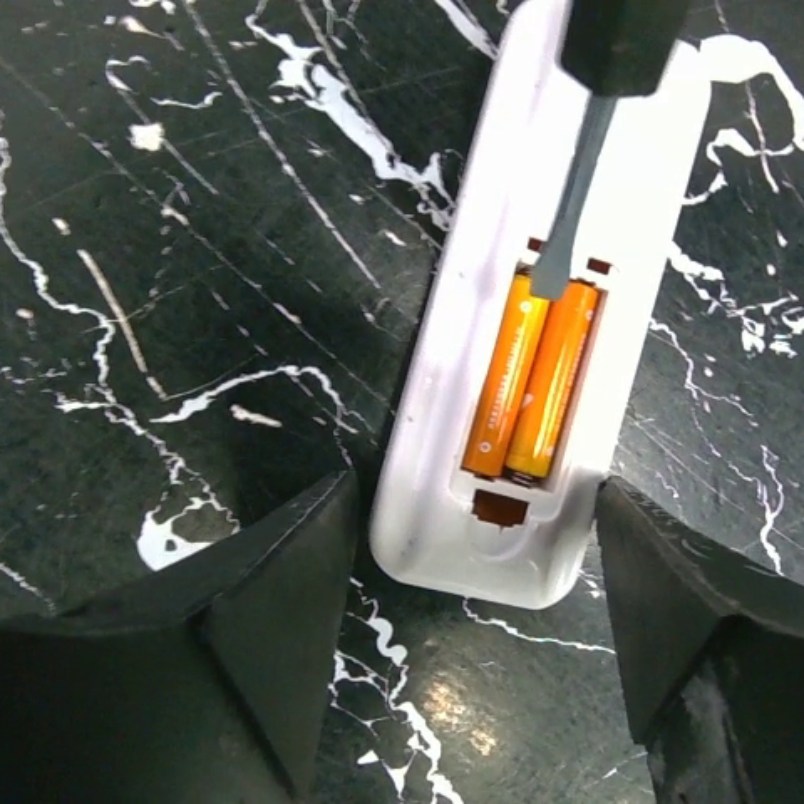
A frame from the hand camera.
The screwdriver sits 0.10m from the gripper's fingertips.
